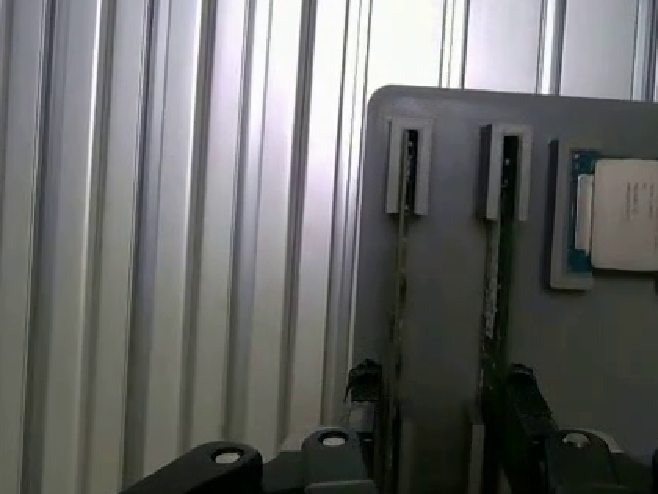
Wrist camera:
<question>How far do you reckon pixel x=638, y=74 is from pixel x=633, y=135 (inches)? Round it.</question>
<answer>1 inch</answer>
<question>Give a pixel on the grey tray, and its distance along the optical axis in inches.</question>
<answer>x=627, y=372, 9 inches</answer>
